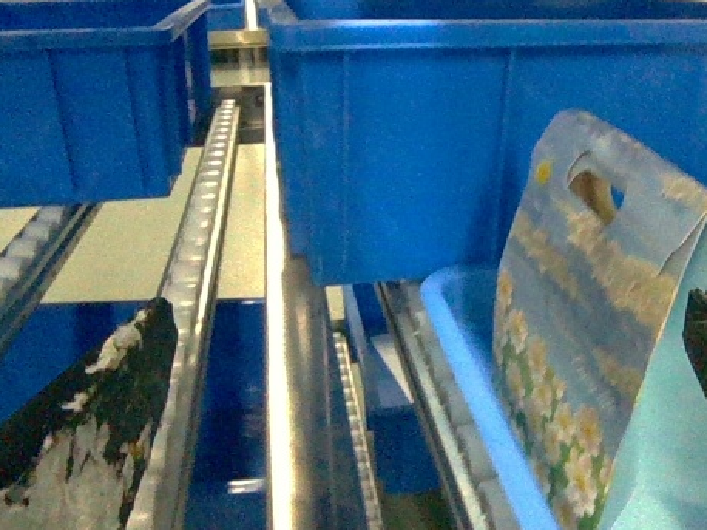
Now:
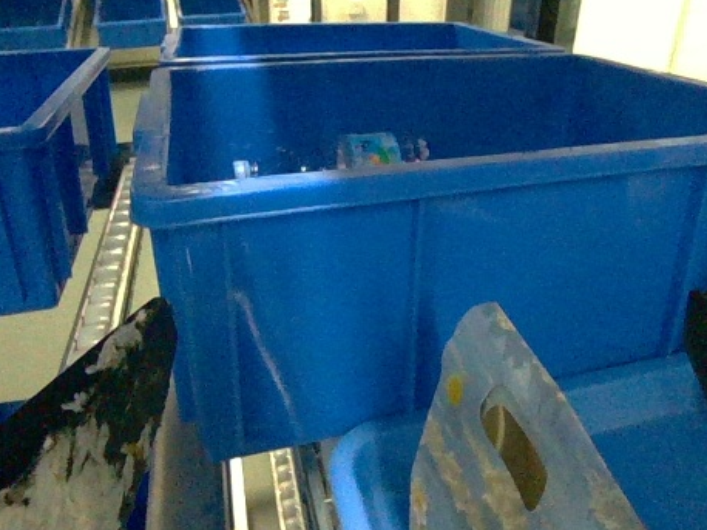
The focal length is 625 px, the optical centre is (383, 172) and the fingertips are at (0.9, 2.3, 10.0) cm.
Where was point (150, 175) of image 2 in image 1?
[283, 16]
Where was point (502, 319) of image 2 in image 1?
[586, 114]
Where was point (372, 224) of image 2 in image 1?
[469, 70]
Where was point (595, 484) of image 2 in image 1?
[666, 177]
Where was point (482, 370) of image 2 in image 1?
[568, 148]
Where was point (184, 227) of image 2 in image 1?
[312, 53]
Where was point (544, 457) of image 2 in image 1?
[623, 185]
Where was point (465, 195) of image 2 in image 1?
[551, 51]
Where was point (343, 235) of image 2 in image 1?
[444, 77]
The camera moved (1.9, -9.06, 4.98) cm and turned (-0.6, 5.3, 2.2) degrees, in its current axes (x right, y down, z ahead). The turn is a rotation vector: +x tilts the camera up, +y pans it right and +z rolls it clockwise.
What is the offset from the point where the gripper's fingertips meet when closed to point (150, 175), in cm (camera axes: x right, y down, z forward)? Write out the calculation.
Same point in image 1: (283, 16)
Lens distortion: small
Without the rotation = (283, 16) rotated by (0.6, -5.3, -2.2) degrees = (216, 11)
Parallax in y = 11 − 175 = -164 px
Pixels from centre = 11 − 172 = -161 px
Depth = (focal length × move down − pixels from centre × move ahead) / parallax = (625 × (-9.06) − (-161) × 4.98) / (-164) = (-5662.5 − (-801.78)) / (-164) = -4860.72 / (-164) = 29.6 cm
Right of the camera = (x − centre x) × depth / focal length = (150 − 383) × 29.6 / 625 = -11.0 cm
Down from the camera = (y − centre y) × depth / focal length = (175 − 172) × 29.6 / 625 = 0.1 cm
From the fingertips = (right, down, depth) − fingertips = (-11.0, 0.1, 29.6) − (0.9, 2.3, 10.0) = (-11.9, -2.2, 19.6) cm
Between the fingers? no
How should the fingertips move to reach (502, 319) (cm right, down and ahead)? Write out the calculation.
Same point in image 1: (586, 114)
Lens distortion: small
Without the rotation = (586, 114) rotated by (0.6, -5.3, -2.2) degrees = (522, 102)
Parallax in y = 102 − 319 = -217 px
Pixels from centre = 102 − 172 = -70 px
Depth = (focal length × move down − pixels from centre × move ahead) / parallax = (625 × (-9.06) − (-70) × 4.98) / (-217) = (-5662.5 − (-348.6)) / (-217) = -5313.9 / (-217) = 24.5 cm
Right of the camera = (x − centre x) × depth / focal length = (502 − 383) × 24.5 / 625 = 4.7 cm
Down from the camera = (y − centre y) × depth / focal length = (319 − 172) × 24.5 / 625 = 5.8 cm
From the fingertips = (right, down, depth) − fingertips = (4.7, 5.8, 24.5) − (0.9, 2.3, 10.0) = (3.8, 3.5, 14.5) cm
Between the fingers? no
